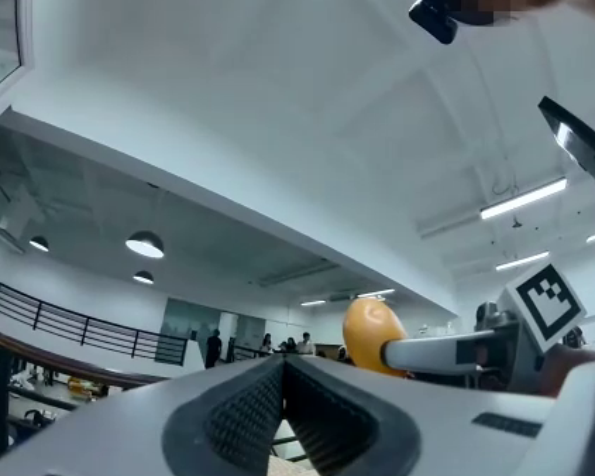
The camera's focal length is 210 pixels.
Say whether the surface at column 320, row 127 is located less than 1.1 m from the camera that shot this.
Options: Yes | No

No

Report the depth value at the surface at column 134, row 295.
Options: 14.16 m | 5.04 m | 8.45 m

5.04 m

Need depth of the surface at column 226, row 140 from the camera.
Options: 0.54 m | 1.57 m | 0.32 m | 0.92 m

1.57 m

How far away does the surface at column 319, row 236 sit from the point where this was shot?
Options: 1.89 m | 7.10 m | 0.97 m | 3.66 m

1.89 m

